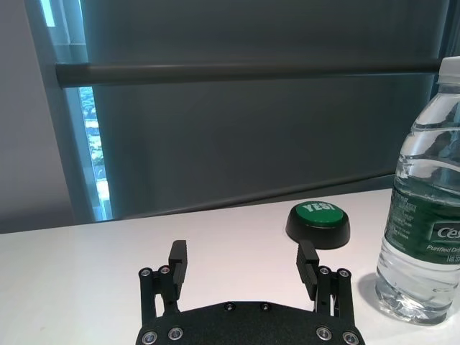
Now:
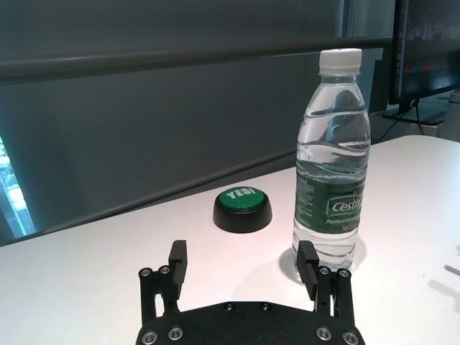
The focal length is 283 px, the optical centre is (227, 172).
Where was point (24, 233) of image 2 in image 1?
[104, 218]
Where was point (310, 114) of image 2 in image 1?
[420, 126]
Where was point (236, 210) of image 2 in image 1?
[312, 224]
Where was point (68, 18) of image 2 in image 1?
[169, 32]
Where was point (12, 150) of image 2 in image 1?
[105, 147]
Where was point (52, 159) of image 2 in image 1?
[136, 155]
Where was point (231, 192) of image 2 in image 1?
[309, 205]
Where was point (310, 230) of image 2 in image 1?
[403, 254]
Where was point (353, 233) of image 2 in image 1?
[459, 268]
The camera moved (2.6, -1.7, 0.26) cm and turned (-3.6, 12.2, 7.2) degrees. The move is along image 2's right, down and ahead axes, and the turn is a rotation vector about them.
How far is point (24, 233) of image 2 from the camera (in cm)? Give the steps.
Match in image 1: (104, 218)
Lens distortion: small
Without the rotation = (104, 218) rotated by (3.6, -12.2, -7.2) degrees = (33, 225)
Parallax in x = 33 - 24 = 9 px, too small to triangulate
Estimated depth: about 80.6 cm
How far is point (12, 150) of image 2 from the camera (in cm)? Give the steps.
Match in image 1: (105, 147)
Lens distortion: small
Without the rotation = (105, 147) rotated by (3.6, -12.2, -7.2) degrees = (20, 146)
Parallax in x = 20 - 12 = 8 px, too small to triangulate
Estimated depth: about 71.1 cm
